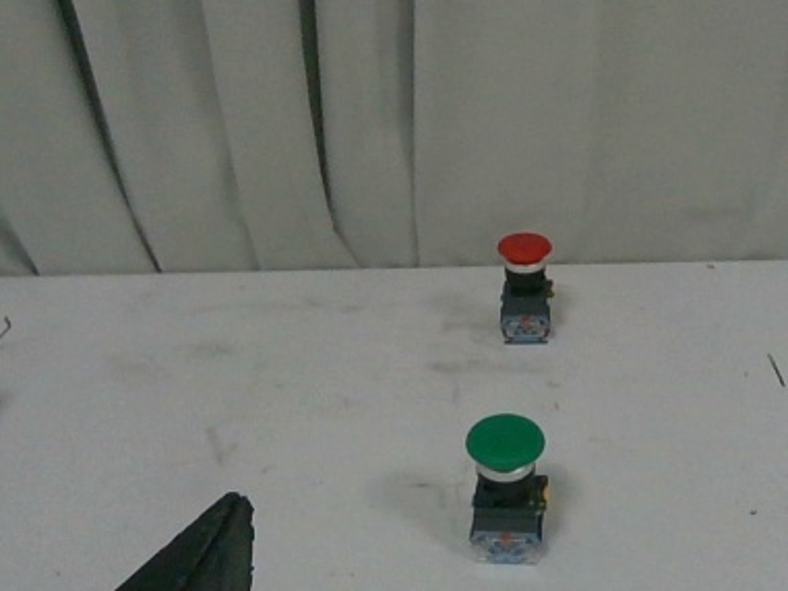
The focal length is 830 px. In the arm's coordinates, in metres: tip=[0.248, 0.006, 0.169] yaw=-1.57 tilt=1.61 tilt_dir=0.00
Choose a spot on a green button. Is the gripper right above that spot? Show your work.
Green button: pixel (505, 441)
Where the gripper would land: below the image
Error right in the image ≈ -0.007 m
Error up in the image ≈ 0.244 m
Image right, in the arm's axes = (cos(yaw), sin(yaw)) = (cos(-1.57), sin(-1.57)) = (0.001, -1.000)
Image up, in the arm's axes = (-sin(yaw), cos(yaw)) = (1.000, 0.001)
Move = error right × image right + error up × image up = -0.007 × (0.001, -1.000) + 0.244 × (1.000, 0.001) = (0.244, 0.007) m
New position = tip + move = (0.248, 0.006) + (0.244, 0.007) = (0.492, 0.013) m
Distance to move = √(0.244² + 0.007²) = 0.244 m
Lined up (within 0.02 m)? 0.244 ≥ 0.02, so no
